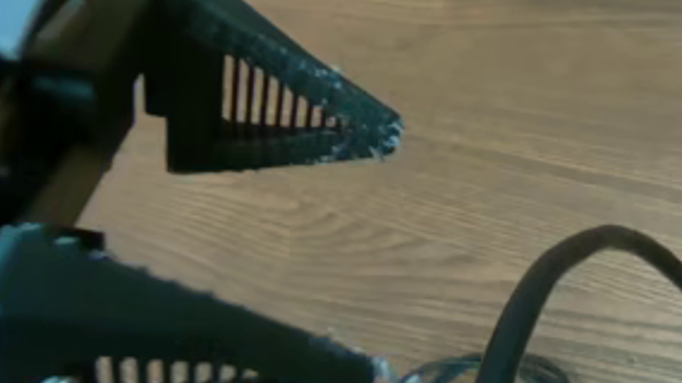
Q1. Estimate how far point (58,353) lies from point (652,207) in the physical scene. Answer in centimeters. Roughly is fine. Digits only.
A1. 47

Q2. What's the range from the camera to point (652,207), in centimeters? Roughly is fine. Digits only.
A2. 53

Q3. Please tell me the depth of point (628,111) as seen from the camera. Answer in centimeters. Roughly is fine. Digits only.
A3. 58

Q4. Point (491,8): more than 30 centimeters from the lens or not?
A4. Yes

